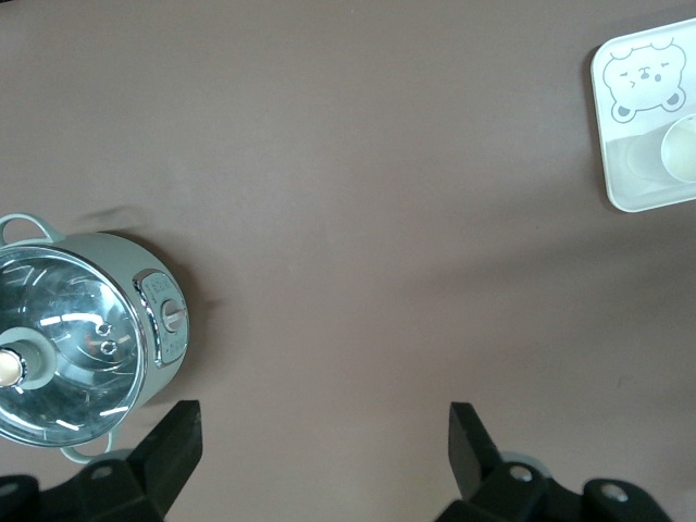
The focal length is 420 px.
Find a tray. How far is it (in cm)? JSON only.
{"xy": [631, 190], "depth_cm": 55.5}
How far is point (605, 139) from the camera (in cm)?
54.7
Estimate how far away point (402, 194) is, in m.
0.571
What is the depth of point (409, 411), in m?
0.617
